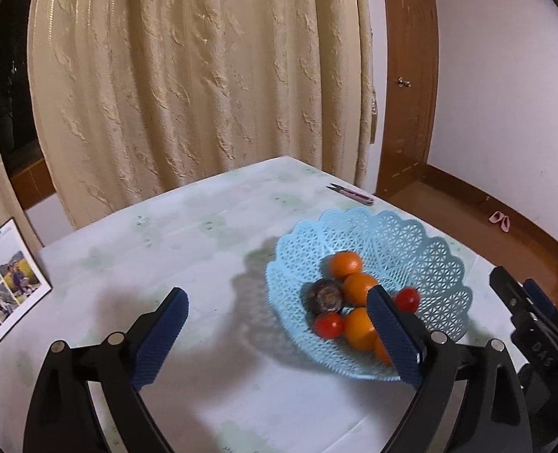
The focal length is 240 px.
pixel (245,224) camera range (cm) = 36.6
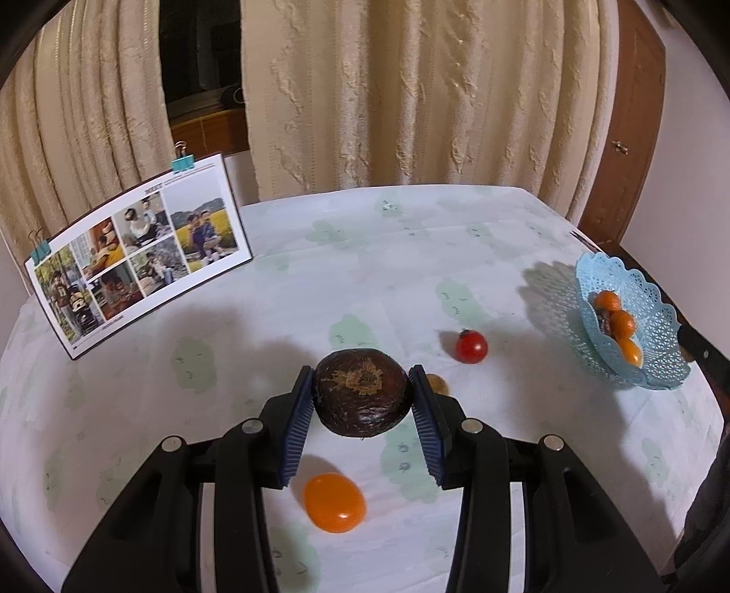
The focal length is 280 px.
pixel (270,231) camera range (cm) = 37.5
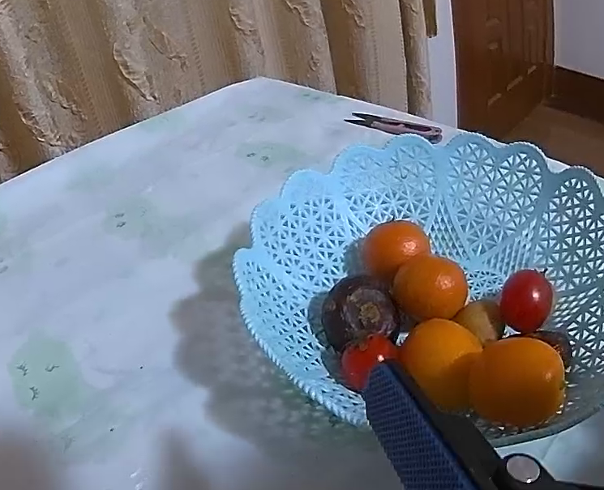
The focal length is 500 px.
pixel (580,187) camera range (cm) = 25.7
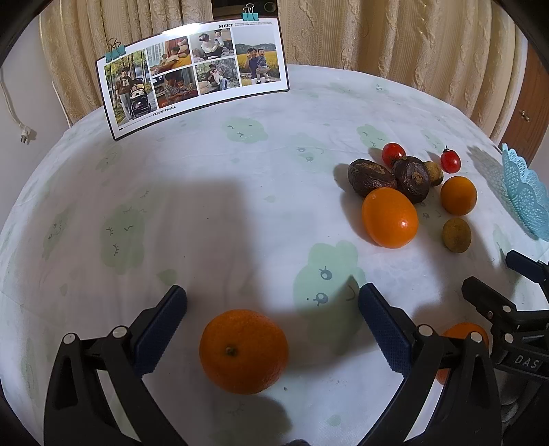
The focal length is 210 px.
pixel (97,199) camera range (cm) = 16.0
